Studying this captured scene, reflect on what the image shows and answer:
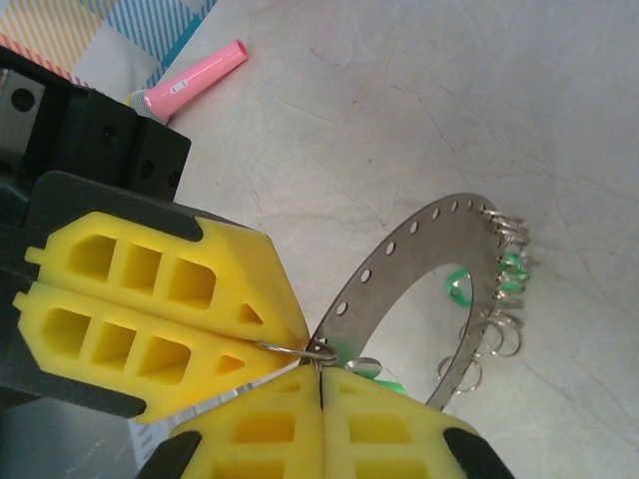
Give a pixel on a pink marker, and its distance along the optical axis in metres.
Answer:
(196, 78), 0.435 metres

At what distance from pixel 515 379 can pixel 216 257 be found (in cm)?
18.2

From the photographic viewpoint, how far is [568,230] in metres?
0.208

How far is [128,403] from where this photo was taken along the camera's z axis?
0.093m

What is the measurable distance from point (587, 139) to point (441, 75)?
109 mm

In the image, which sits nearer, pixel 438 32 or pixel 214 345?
pixel 214 345

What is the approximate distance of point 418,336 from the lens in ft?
0.777

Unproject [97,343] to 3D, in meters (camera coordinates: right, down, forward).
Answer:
(-0.051, 0.024, 0.092)

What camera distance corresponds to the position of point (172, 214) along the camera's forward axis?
9.0 cm

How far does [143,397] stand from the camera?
0.302 ft

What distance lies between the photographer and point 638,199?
0.194 m

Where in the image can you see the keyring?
(398, 254)

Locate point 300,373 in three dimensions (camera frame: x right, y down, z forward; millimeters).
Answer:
(-3, 29, 85)

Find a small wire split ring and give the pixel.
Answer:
[308, 353]

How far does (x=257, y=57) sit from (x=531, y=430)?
40.7 cm

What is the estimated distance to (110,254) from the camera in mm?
96

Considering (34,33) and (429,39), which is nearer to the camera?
(429,39)

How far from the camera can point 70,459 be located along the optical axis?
399 millimetres
